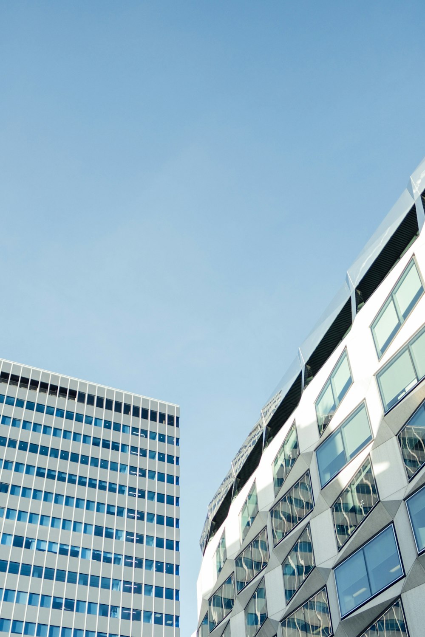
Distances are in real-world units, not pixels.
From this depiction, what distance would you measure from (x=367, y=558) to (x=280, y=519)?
9.36 metres

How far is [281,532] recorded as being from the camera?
3241 centimetres

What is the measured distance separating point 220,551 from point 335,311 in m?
18.0

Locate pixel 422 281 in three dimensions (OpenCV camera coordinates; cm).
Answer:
(746, -131, 2436)

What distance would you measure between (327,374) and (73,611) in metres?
61.2

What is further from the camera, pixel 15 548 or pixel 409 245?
pixel 15 548

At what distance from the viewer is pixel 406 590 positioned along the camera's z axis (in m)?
21.2

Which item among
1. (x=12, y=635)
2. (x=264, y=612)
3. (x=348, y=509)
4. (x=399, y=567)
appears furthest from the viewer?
(x=12, y=635)

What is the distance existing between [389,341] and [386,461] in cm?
459

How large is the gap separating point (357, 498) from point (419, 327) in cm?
682

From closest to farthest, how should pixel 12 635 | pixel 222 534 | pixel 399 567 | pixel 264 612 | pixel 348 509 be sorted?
pixel 399 567 → pixel 348 509 → pixel 264 612 → pixel 222 534 → pixel 12 635

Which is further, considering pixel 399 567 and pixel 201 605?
pixel 201 605

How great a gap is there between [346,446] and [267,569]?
9224mm

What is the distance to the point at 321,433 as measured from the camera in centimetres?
2992

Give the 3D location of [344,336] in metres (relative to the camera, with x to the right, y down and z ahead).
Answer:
(6.14, 0.82, 31.91)

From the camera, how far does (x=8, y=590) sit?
249ft

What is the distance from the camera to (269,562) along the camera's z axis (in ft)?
108

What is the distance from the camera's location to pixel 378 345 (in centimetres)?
2677

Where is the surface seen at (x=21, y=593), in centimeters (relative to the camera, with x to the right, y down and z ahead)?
(-2132, 3078, 7675)

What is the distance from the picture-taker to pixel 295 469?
31.9 m

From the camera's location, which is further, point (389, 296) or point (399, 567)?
point (389, 296)

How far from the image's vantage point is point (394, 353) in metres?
25.3

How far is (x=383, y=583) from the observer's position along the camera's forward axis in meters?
22.6
